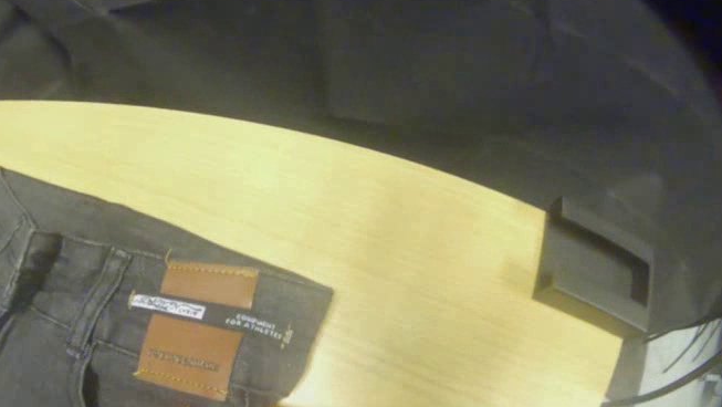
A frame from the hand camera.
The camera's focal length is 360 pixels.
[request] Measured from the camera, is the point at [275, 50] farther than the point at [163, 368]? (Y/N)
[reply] Y
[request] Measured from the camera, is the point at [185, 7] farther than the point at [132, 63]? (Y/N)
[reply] N
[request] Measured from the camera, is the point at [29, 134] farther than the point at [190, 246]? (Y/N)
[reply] Y
